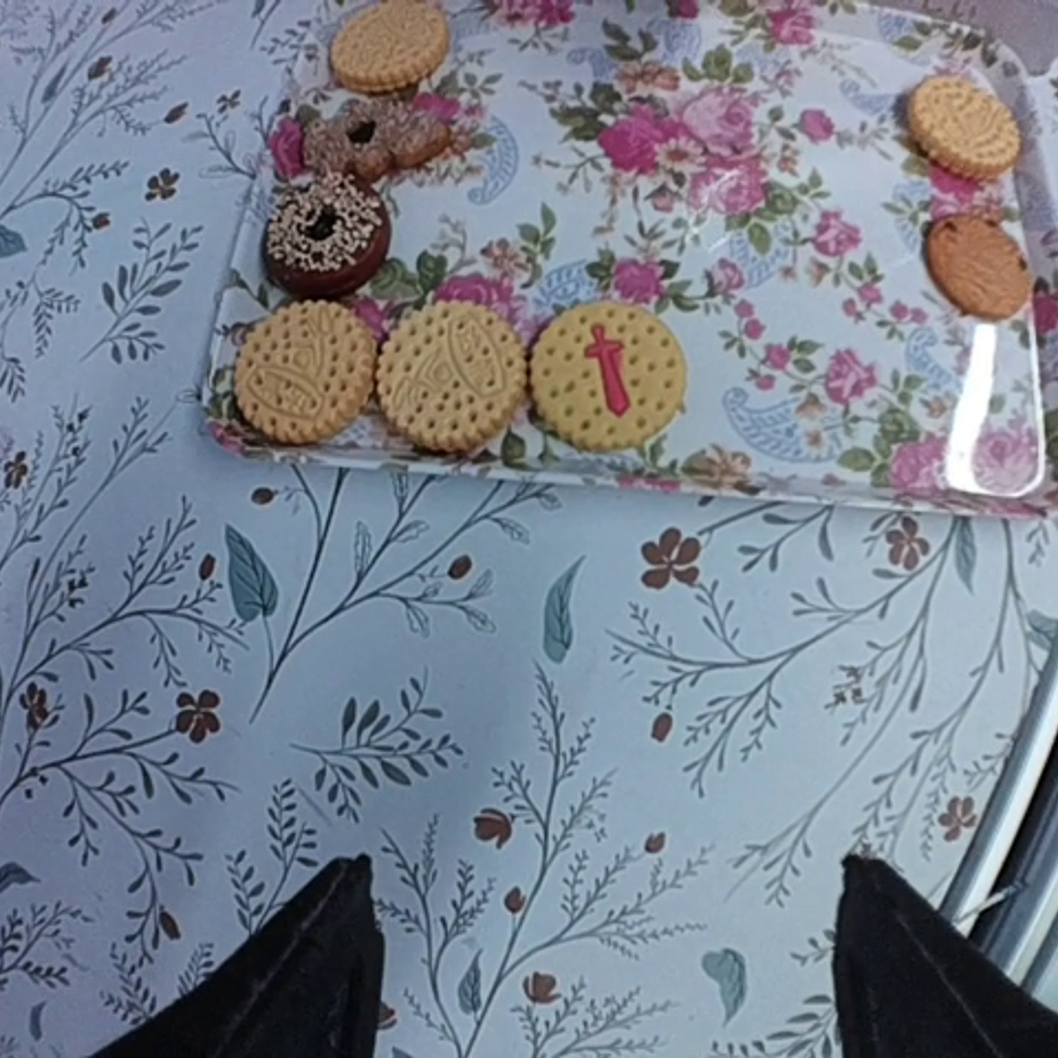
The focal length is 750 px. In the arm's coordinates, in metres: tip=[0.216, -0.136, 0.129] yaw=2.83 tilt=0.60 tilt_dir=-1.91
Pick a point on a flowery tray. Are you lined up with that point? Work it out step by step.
Flowery tray: pixel (710, 166)
Spot straight below the gripper: (599, 756)
Offset right in the image ≈ 0.039 m
Offset up in the image ≈ 0.199 m
Image right, in the arm's axes = (cos(yaw), sin(yaw)) = (cos(2.83), sin(2.83)) = (-0.952, 0.307)
Image up, in the arm's axes = (-sin(yaw), cos(yaw)) = (-0.307, -0.952)
Move = offset right · image right + offset up · image up = 0.039 · (-0.952, 0.307) + 0.199 · (-0.307, -0.952) = (-0.098, -0.177) m
New position = tip + move = (0.216, -0.136) + (-0.098, -0.177) = (0.118, -0.313) m
Length of the move = √((-0.098)² + (-0.177)²) = 0.202 m
Lined up (within 0.02 m)? 0.202 ≥ 0.02, so no
